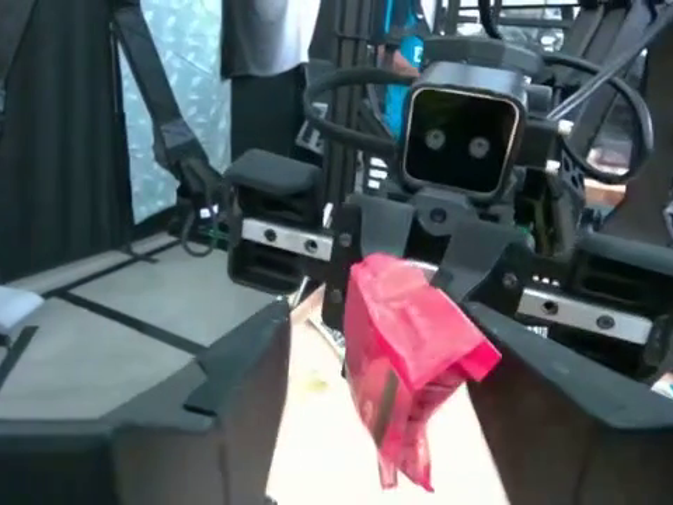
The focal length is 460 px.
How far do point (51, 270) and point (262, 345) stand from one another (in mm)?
2584

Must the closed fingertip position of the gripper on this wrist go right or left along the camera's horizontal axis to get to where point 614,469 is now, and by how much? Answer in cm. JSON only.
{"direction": "right", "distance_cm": 2.3}

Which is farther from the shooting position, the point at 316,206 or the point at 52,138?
the point at 52,138

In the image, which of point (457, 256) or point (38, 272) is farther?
point (38, 272)

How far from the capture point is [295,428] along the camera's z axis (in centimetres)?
36.5

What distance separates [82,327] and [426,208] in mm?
2061

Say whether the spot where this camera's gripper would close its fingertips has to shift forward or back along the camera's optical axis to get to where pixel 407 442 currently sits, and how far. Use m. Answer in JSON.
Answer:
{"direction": "back", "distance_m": 0.019}

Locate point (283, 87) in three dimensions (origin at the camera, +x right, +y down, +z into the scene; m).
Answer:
(-0.394, -1.238, 3.415)

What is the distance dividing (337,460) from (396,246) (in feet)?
0.763

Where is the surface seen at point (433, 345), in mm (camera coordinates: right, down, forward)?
(18, 17, 85)

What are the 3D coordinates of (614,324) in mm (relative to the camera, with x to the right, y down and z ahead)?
(102, 26, 165)

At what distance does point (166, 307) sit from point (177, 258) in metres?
0.566

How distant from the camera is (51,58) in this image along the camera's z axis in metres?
1.935

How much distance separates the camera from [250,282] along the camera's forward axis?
0.727 feet

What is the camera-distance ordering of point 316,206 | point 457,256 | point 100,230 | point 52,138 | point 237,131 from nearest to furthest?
1. point 457,256
2. point 316,206
3. point 52,138
4. point 100,230
5. point 237,131

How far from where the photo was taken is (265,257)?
219 mm

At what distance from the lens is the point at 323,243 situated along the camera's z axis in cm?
19.5

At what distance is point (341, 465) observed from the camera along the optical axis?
334 mm

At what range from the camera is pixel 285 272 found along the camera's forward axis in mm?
218

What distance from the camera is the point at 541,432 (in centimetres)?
7.3

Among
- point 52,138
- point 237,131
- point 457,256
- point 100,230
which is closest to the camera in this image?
point 457,256

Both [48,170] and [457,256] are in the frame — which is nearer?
[457,256]

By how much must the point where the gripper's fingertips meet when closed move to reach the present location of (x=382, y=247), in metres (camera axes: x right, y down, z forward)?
(0.005, -0.020, 0.060)

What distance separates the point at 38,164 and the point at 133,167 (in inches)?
18.50

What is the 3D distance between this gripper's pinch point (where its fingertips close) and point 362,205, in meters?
0.073

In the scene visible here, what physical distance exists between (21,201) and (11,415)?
3.298 feet

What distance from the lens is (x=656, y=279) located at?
161 millimetres
